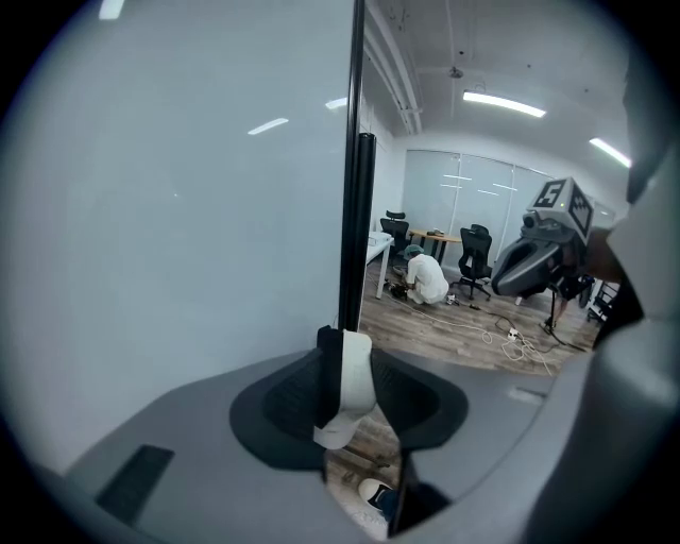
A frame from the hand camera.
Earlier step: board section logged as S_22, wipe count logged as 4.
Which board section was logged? The board section was logged as S_22.
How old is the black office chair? Can't tell from the photo.
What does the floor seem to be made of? Wood or wood-look planks.
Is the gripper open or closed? Partly open, around an object.
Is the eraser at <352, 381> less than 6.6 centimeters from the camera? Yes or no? No
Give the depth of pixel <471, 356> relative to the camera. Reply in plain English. That's 117.3 centimeters.
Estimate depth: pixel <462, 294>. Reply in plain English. 221.4 centimeters.
